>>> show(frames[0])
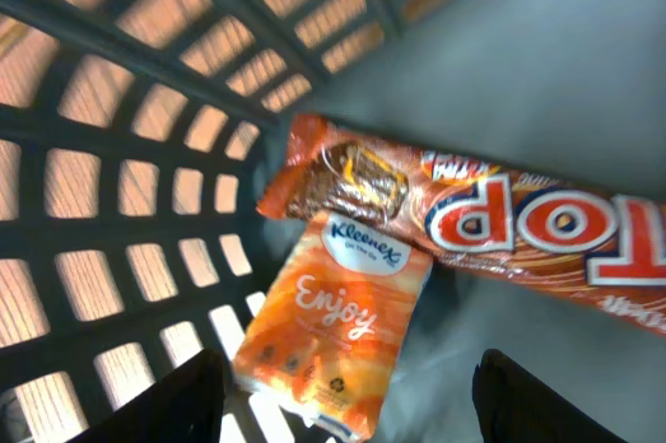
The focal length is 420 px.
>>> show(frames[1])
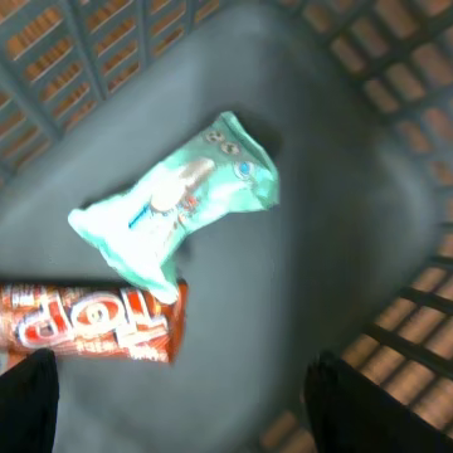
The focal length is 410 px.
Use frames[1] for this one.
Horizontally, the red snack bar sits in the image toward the left.
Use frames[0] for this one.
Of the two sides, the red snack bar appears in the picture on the right.
